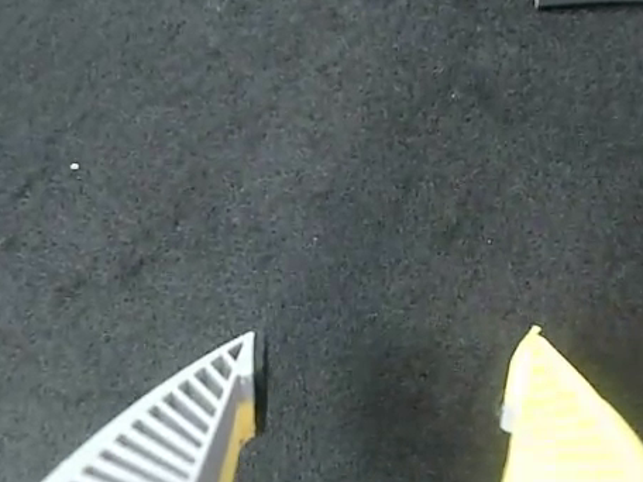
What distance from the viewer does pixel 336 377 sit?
6.39 inches

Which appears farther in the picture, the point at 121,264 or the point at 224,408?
the point at 121,264

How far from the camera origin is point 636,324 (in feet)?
0.536

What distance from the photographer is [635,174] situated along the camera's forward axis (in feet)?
0.560

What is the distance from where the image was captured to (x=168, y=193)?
6.79 inches

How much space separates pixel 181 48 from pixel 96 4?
0.029 m

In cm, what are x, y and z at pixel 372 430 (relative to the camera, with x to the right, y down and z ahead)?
(1.3, 4.7, 16.0)

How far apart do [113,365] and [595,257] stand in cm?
12.7

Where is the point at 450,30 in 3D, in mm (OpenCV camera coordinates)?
(35, -58, 179)

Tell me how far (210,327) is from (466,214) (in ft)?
0.239

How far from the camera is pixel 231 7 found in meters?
0.182

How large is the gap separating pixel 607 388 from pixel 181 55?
0.142m

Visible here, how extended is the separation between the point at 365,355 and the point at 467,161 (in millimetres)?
58

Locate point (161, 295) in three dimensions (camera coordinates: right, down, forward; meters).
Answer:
(-0.042, 0.014, 0.167)

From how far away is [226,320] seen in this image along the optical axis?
0.165m

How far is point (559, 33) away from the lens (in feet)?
0.586

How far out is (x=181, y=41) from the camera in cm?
18.1

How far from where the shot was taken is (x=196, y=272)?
0.551 ft

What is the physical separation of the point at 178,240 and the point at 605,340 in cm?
11.2

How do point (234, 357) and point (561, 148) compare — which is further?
point (561, 148)

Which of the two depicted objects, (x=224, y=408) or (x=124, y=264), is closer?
(x=224, y=408)
